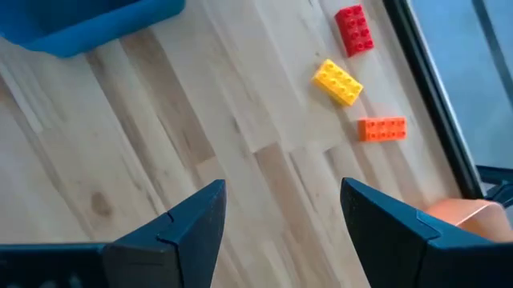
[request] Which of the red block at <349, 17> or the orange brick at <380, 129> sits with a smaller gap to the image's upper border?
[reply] the red block
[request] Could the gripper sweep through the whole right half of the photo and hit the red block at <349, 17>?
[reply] yes
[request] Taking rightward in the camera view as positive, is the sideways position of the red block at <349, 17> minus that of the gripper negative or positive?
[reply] positive
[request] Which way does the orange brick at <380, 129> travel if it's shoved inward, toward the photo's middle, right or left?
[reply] left
